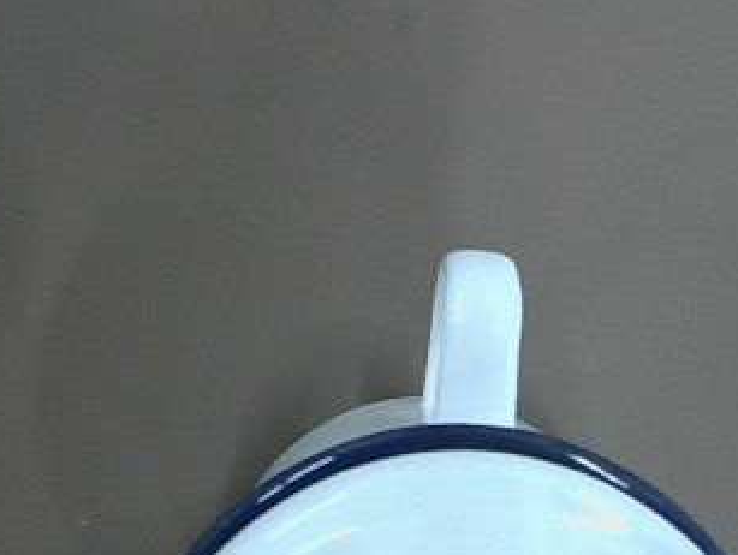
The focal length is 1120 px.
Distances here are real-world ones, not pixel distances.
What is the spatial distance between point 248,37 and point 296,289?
0.06 m

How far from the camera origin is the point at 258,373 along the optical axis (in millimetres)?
277

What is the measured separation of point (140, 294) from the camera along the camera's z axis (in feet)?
0.91

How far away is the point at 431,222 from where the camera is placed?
0.908ft

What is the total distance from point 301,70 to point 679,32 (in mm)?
95

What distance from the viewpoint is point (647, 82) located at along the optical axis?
276 millimetres

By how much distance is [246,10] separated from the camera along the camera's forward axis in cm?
27.6

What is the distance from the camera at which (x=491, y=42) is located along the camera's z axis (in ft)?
0.91

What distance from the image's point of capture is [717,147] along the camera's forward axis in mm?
277

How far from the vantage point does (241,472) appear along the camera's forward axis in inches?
10.93

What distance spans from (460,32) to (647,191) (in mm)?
61

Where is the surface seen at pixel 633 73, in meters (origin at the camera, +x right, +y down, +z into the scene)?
(0.066, -0.051, 0.276)

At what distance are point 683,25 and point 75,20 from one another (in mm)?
152

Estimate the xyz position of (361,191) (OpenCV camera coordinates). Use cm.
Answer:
(-0.2, -2.2, 27.7)

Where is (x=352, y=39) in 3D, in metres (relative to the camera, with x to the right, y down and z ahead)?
(-0.004, -0.060, 0.276)

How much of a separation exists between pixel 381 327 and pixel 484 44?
75 mm

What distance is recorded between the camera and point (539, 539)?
170 millimetres

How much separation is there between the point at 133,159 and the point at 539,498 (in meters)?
0.15
